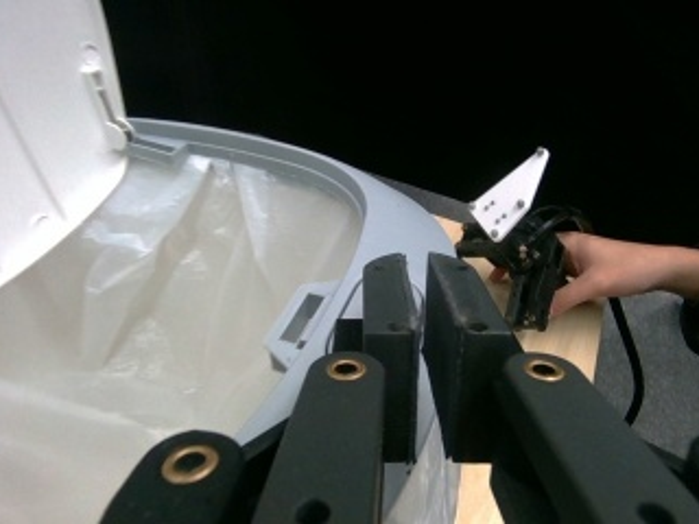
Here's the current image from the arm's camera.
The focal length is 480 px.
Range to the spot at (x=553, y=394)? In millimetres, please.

63 millimetres.

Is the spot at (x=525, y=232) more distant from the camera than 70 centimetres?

Nope.

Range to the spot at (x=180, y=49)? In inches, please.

29.2 inches.

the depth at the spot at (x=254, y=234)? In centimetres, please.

22.3 centimetres.

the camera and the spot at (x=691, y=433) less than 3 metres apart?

Yep.

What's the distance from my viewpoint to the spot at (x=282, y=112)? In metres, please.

0.727 metres.

